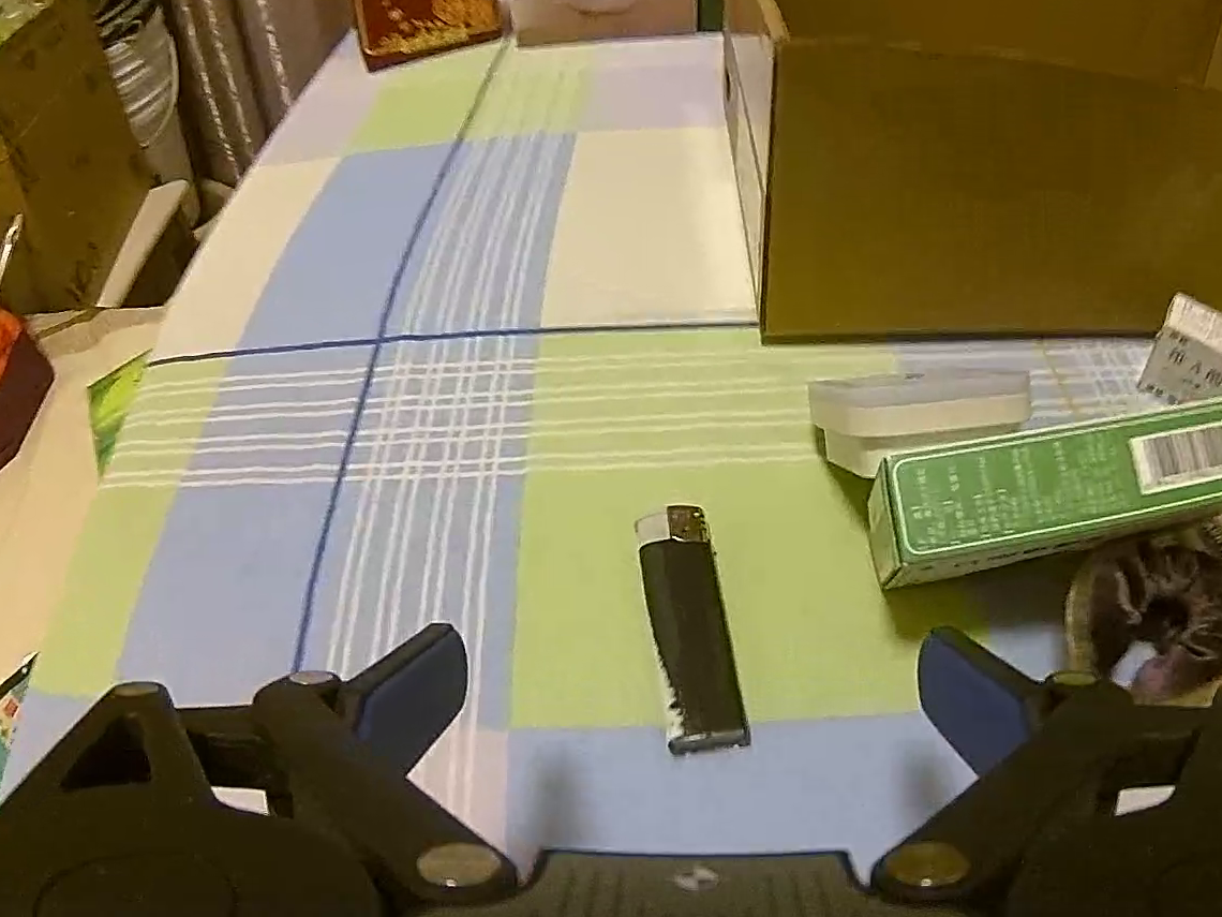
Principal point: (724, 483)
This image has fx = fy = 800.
(1) With the camera at the origin and axes x right, y down, z forward, what are the coordinates of the black lighter in cm?
Solution: (-0.1, 5.4, 22.7)
